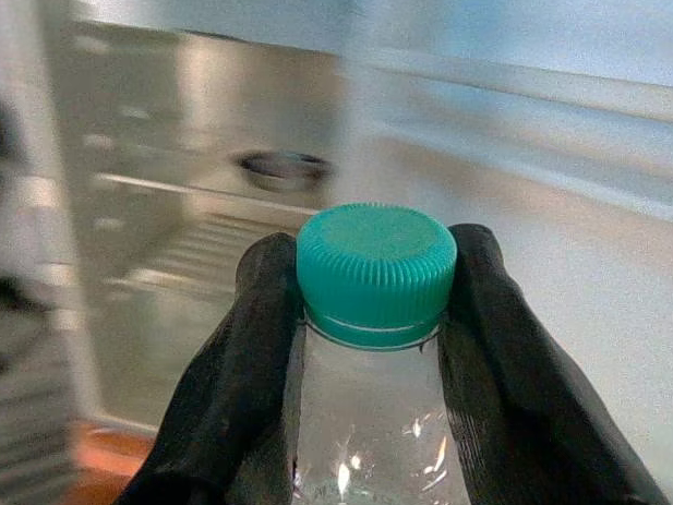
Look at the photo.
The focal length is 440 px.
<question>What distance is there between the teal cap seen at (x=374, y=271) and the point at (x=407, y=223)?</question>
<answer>1.9 centimetres</answer>
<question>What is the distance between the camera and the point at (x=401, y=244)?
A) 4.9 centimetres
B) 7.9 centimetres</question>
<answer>B)</answer>
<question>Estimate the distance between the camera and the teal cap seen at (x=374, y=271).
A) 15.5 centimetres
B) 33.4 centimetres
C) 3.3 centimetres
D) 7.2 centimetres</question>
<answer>D)</answer>
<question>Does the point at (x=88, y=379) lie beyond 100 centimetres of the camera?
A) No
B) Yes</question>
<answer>A)</answer>
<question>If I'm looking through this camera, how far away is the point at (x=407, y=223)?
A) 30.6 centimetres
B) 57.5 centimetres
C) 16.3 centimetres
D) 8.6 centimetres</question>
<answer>D)</answer>
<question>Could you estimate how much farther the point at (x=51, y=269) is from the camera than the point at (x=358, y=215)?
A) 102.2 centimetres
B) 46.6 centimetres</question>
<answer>B)</answer>
